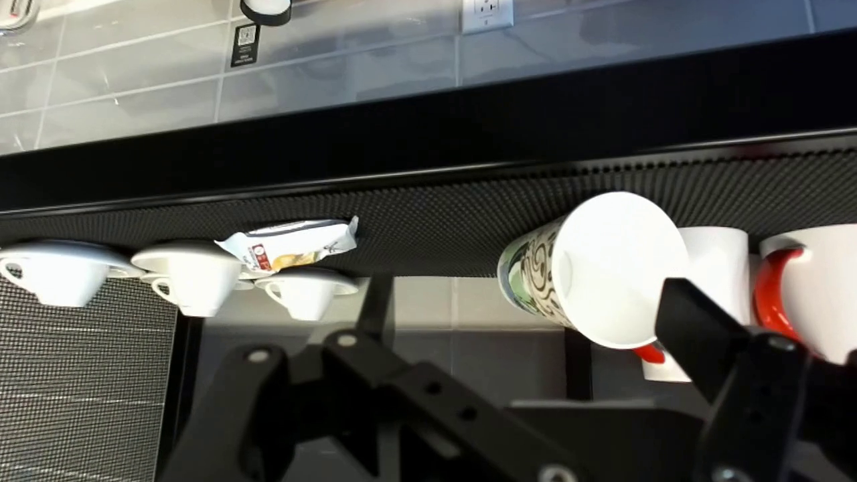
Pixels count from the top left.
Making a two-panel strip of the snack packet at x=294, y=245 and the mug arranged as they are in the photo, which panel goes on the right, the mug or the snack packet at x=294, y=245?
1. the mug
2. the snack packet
1

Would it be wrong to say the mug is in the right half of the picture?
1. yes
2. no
2

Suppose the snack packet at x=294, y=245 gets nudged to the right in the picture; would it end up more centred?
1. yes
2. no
1

